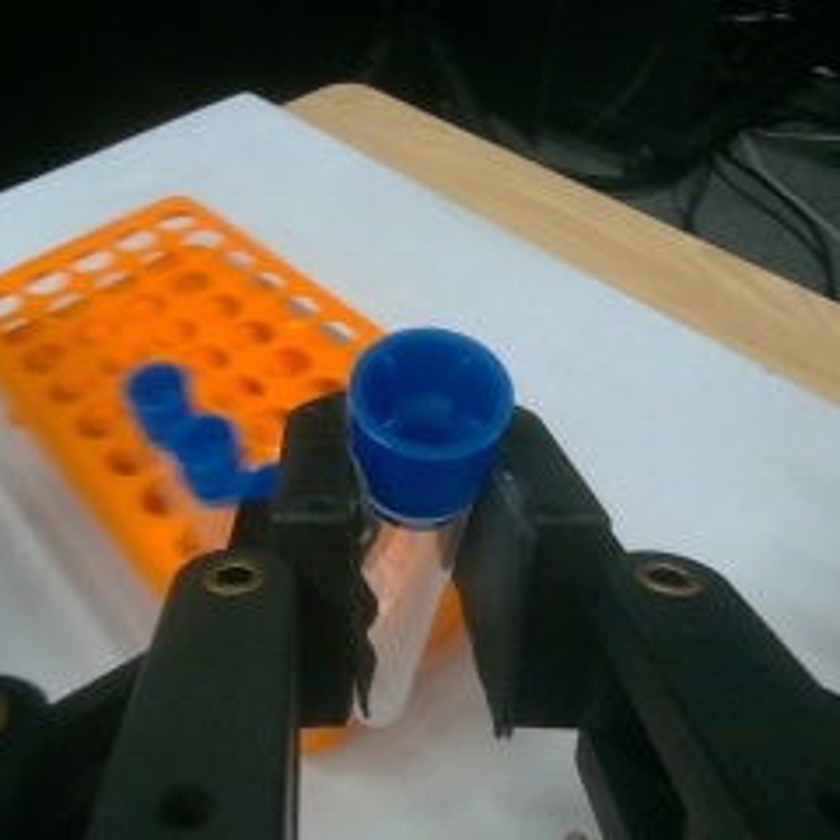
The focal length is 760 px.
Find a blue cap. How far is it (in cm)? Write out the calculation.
Position in the image: (159, 379)
Endpoints: (154, 364), (163, 444)
Size in pixels = √((163 − 154)² + (444 − 364)²) = 81 px
Actual size ≈ 2.0 cm
Distance = focal length × actual size / size in pixels = 760 × 2.0 / 81 = 18.8 cm
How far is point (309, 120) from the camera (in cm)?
56.2
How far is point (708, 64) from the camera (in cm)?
142.5
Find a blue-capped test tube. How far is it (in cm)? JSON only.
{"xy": [428, 421], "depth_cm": 7.7}
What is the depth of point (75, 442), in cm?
26.4
